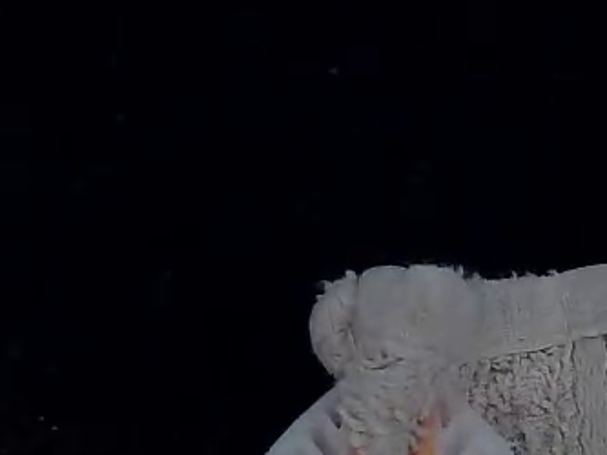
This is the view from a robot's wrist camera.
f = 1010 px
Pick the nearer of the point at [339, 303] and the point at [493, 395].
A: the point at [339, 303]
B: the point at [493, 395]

B

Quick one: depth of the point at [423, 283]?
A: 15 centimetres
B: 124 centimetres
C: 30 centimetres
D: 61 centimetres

A

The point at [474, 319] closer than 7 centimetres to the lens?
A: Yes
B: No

B

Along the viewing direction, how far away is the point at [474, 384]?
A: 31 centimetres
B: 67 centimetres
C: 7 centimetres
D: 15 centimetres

D

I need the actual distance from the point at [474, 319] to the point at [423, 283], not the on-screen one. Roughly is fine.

1 centimetre

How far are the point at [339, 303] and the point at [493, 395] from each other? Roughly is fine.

3 centimetres

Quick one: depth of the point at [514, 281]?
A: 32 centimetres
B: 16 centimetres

B

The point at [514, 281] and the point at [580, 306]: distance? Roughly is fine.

1 centimetre

